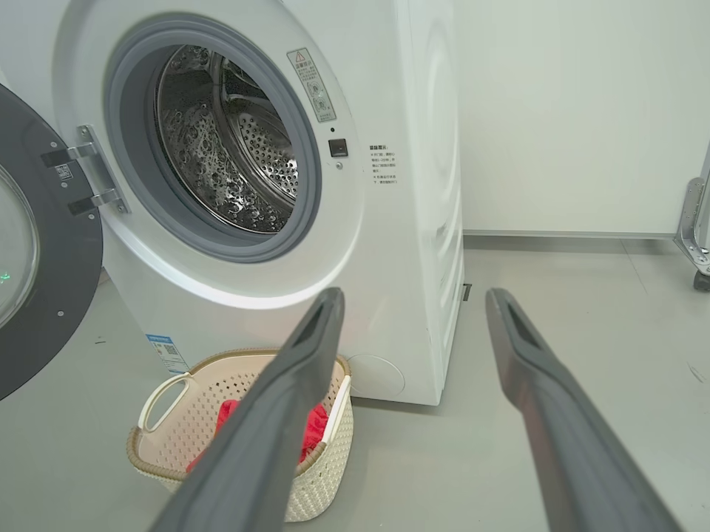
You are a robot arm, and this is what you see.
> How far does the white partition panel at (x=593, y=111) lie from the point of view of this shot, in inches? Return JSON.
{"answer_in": 32}
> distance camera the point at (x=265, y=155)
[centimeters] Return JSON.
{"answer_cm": 87}
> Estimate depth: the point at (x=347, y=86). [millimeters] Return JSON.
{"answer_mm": 395}
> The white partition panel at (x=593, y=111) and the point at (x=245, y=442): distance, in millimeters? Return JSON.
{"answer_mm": 1019}
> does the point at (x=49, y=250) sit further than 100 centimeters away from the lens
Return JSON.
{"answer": false}
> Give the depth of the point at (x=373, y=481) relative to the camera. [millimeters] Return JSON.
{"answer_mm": 520}
